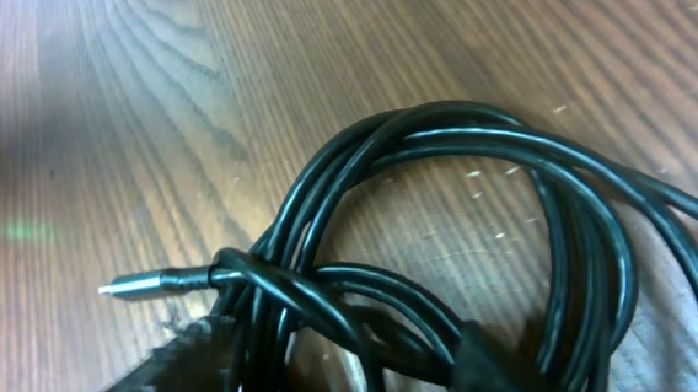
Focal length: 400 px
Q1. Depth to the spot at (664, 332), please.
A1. Approximately 95 millimetres

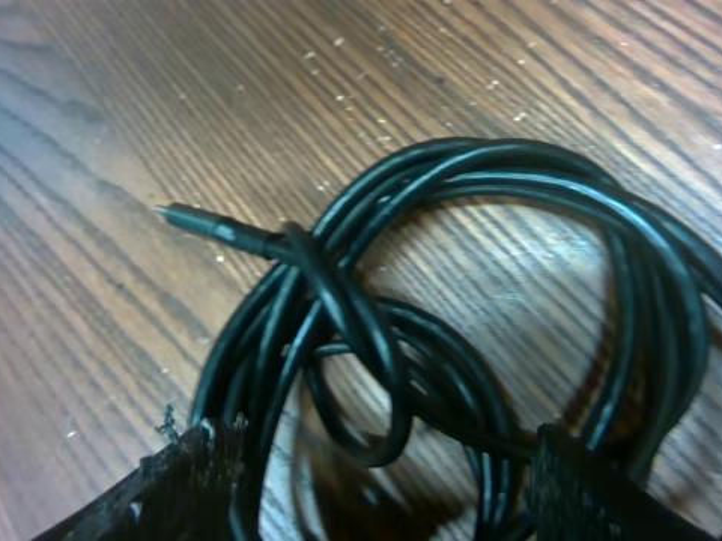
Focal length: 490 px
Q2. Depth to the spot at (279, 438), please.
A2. Approximately 147 millimetres

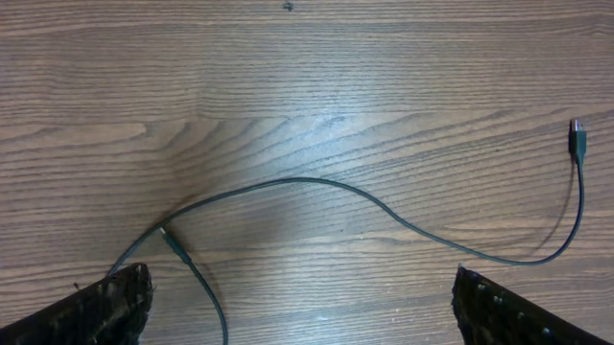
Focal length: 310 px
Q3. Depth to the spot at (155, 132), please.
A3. Approximately 287 millimetres

